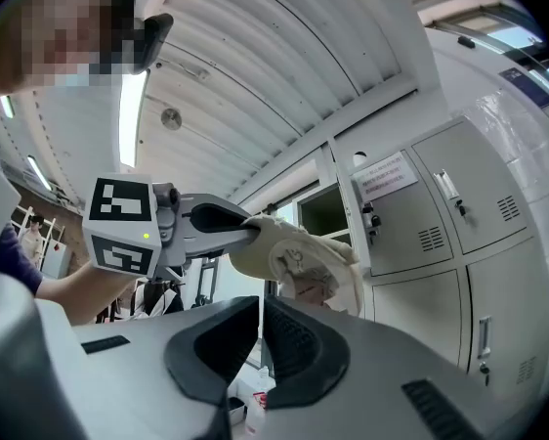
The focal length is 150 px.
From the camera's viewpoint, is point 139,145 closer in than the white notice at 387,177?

no

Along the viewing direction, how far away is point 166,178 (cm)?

204.2 centimetres

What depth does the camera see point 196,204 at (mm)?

172 millimetres

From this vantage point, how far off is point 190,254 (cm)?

13.6 centimetres

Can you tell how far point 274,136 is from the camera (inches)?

61.0 inches

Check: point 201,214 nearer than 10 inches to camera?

yes

